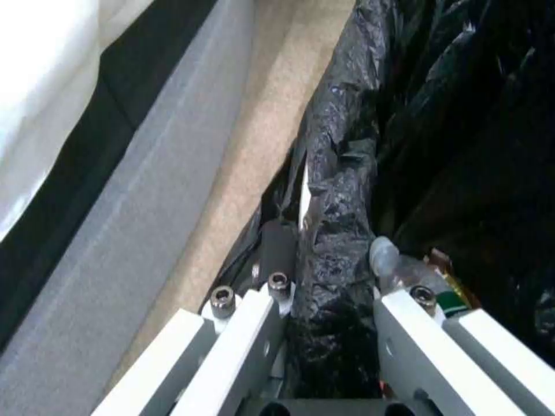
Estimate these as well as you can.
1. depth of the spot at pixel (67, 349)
14.4 inches
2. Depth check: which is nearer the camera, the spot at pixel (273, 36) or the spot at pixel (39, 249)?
the spot at pixel (39, 249)
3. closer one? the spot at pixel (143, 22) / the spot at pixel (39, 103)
the spot at pixel (39, 103)
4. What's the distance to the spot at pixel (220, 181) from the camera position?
23.8 inches
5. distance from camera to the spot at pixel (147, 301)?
19.0 inches
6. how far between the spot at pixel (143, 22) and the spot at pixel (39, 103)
8.1 inches
